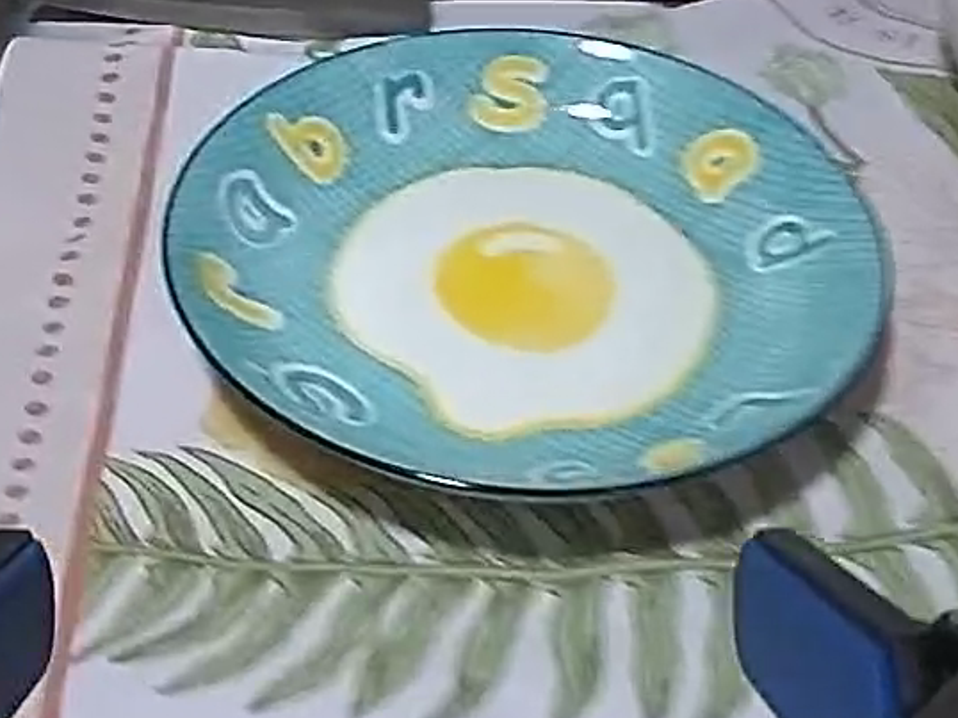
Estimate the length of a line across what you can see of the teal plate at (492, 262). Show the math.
Real span ≈ 19.7 cm
Opposite edges: (164, 262), (885, 262)
Span in pixels = 885 - 164 = 721 px
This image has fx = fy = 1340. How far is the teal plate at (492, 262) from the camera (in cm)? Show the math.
Depth = focal length * real span / span in pixels = 1340 * 19.7 / 721 = 36.6 cm
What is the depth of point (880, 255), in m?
0.352
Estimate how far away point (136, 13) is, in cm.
49.5
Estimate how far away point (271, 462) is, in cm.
33.5
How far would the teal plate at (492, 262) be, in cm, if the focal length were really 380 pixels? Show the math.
Depth = focal length * real span / span in pixels = 380 * 19.7 / 721 = 10.4 cm
